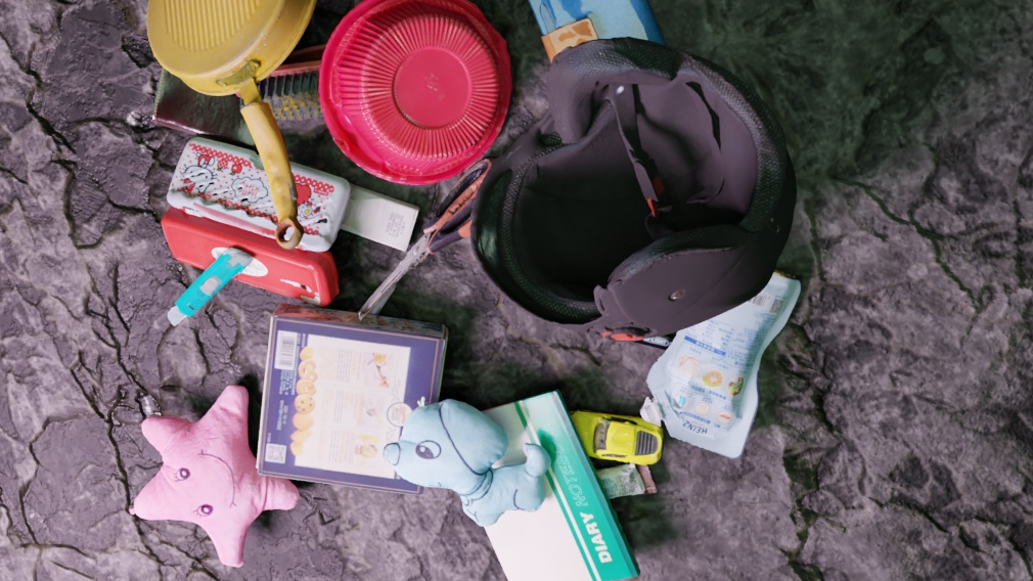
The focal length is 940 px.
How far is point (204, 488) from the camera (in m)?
1.01
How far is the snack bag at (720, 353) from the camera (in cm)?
91.4
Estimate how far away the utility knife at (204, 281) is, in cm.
100.6
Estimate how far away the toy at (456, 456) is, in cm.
95.3
